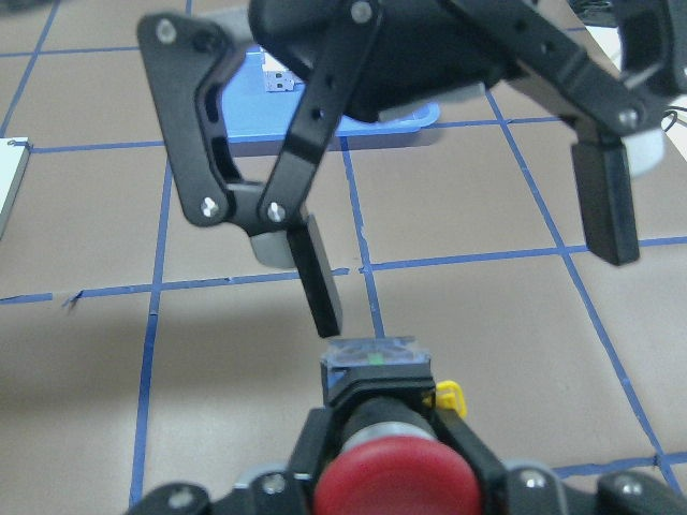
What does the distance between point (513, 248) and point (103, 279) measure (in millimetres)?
478

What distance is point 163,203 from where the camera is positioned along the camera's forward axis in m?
0.63

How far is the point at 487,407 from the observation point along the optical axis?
488 mm

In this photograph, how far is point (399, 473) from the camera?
11.4 centimetres

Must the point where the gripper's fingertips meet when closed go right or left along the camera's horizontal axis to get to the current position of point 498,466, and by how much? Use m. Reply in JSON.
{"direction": "right", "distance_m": 0.025}

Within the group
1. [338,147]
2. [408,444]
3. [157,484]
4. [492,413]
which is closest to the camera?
[408,444]

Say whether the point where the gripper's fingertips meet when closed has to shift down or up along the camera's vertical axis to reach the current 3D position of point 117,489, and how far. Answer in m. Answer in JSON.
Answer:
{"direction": "down", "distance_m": 0.146}

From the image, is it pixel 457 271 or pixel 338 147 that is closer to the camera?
pixel 457 271

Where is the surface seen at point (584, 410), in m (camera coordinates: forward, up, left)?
(0.488, -0.150, -0.234)

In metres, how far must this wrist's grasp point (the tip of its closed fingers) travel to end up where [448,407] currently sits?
0.02

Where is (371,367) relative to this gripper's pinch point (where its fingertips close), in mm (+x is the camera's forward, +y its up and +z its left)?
(8, 21, 3)

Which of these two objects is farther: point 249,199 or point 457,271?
point 457,271

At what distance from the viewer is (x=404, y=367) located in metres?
0.17

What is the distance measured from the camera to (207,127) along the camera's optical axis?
15.0 centimetres

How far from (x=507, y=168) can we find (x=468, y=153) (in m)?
0.06

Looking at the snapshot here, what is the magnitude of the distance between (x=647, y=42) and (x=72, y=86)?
82.7 centimetres

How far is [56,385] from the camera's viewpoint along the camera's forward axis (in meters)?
0.49

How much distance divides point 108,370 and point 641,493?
50.2cm

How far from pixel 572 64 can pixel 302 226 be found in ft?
0.29

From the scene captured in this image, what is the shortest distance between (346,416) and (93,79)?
2.616ft

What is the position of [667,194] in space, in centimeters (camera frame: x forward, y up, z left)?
(66.2, 8.4, -42.8)

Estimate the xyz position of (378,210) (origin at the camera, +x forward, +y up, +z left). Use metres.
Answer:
(0.632, 0.059, -0.041)

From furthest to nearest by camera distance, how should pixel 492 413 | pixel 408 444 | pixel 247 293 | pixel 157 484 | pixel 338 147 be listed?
pixel 338 147, pixel 247 293, pixel 492 413, pixel 157 484, pixel 408 444

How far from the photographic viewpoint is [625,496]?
0.325ft

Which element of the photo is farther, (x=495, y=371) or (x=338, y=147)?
(x=338, y=147)

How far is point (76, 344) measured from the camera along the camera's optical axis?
20.26 inches

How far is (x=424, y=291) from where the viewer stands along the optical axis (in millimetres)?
564
